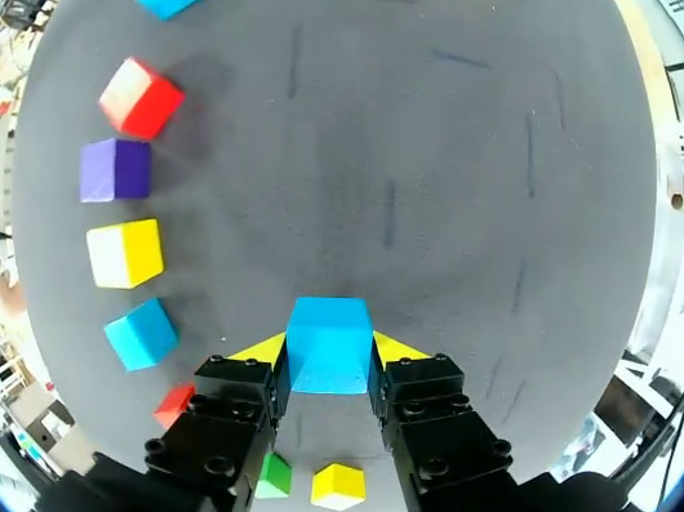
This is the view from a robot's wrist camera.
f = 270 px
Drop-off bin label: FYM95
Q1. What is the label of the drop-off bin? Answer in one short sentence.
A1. The drop-off bin label is FYM95.

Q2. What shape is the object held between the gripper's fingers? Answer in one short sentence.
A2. It is shaped like a cube.

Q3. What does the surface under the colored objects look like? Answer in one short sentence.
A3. It is a flat dark grey surface with some darker scuff marks.

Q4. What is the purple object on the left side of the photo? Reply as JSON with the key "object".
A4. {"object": "cube"}

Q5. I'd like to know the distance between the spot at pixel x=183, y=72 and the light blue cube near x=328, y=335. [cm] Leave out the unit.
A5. 15.1

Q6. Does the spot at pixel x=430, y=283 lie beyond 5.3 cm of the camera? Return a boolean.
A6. true

